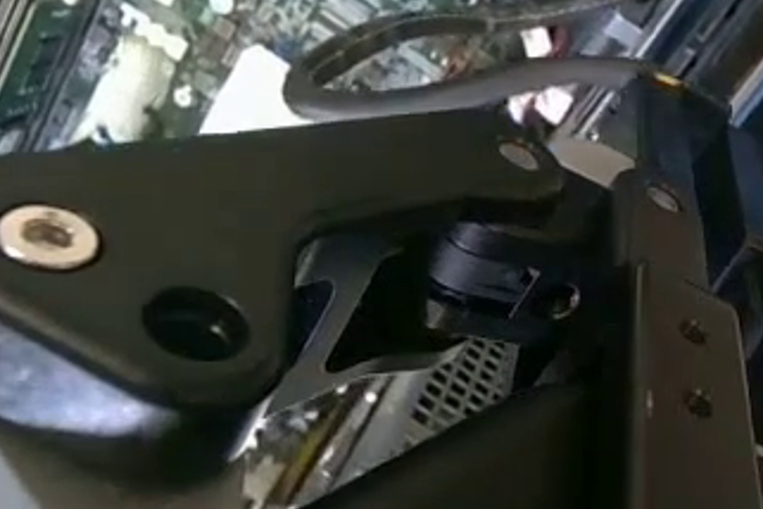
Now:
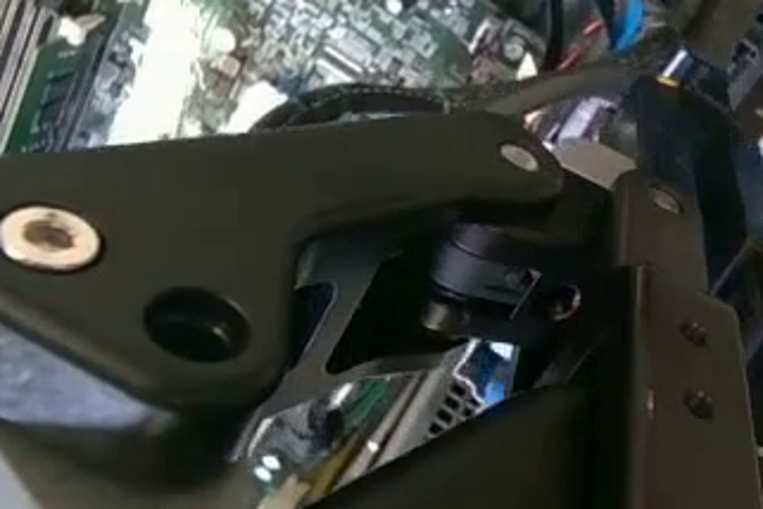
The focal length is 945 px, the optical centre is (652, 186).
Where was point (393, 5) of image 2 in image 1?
out of view
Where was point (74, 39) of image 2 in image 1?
out of view
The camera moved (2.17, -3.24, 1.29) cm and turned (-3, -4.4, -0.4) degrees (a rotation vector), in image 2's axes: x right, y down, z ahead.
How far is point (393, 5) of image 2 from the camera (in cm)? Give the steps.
Same point in image 1: out of view, so can't triangulate
Depth by eye ≈ 30.8 cm
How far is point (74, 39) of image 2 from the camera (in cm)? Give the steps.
Same point in image 1: out of view, so can't triangulate
Depth by eye ≈ 31.5 cm
